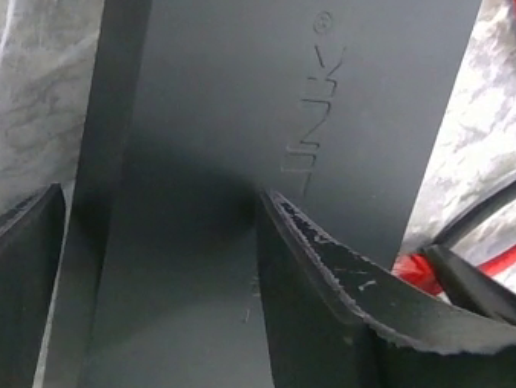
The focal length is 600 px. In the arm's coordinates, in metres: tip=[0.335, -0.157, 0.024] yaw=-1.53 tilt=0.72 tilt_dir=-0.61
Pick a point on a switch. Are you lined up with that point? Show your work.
Switch: at (272, 67)
Going straight down, the gripper lands at: (154, 203)
Offset right in the picture ~ 0.024 m
Offset up in the picture ~ 0.034 m
Picture right, in the arm's axes = (cos(yaw), sin(yaw)) = (cos(-1.53), sin(-1.53)) = (0.041, -0.999)
Picture up, in the arm's axes = (-sin(yaw), cos(yaw)) = (0.999, 0.041)
Move = offset right * picture right + offset up * picture up = 0.024 * (0.041, -0.999) + 0.034 * (0.999, 0.041) = (0.035, -0.023) m
Target = tip + move = (0.335, -0.157) + (0.035, -0.023) = (0.370, -0.180) m
Distance to move = sqrt(0.035**2 + (-0.023)**2) = 0.042 m
Lined up (within 0.02 m)? 0.042 >= 0.02, so no
